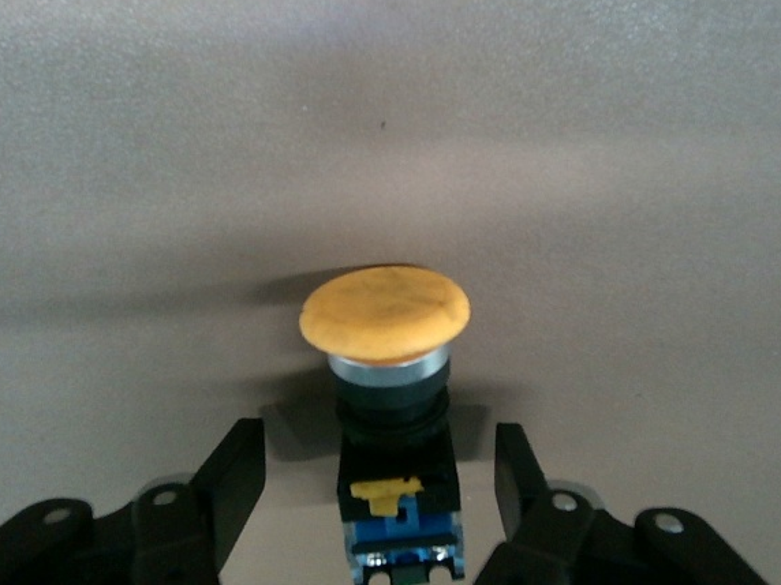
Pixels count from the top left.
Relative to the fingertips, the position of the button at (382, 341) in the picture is higher.
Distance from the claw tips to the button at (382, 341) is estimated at 0.074 metres.
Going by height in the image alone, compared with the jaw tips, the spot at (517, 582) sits lower.
